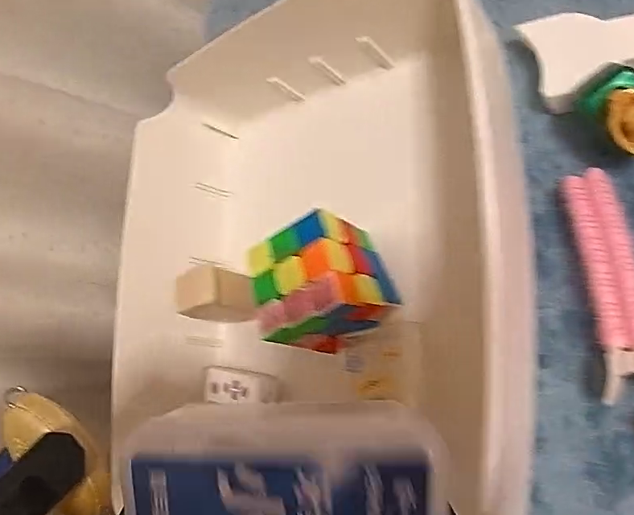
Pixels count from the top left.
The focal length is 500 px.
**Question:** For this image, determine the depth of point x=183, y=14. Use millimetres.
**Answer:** About 469 millimetres.

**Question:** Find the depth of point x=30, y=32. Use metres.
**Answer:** About 0.366 metres.

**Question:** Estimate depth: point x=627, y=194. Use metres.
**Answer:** The depth is 0.207 metres.

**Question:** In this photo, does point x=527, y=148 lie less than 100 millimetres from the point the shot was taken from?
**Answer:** no

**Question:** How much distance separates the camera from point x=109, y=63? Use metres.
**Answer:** 0.428 metres or so.

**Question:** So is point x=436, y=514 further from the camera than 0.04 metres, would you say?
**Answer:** yes

